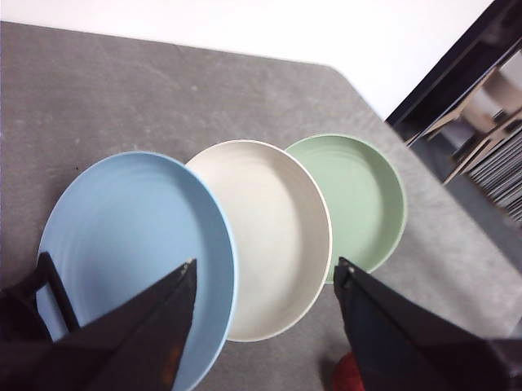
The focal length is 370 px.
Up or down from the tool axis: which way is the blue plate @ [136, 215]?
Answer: down
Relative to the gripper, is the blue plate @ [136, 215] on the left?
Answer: yes
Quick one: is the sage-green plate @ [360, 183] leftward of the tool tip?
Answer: no
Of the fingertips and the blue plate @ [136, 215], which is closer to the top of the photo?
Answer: the blue plate @ [136, 215]
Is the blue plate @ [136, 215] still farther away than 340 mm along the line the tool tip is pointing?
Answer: no
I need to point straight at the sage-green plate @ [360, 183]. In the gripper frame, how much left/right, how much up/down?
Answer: right 127 mm / down 90 mm
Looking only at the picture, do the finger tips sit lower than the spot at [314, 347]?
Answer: no
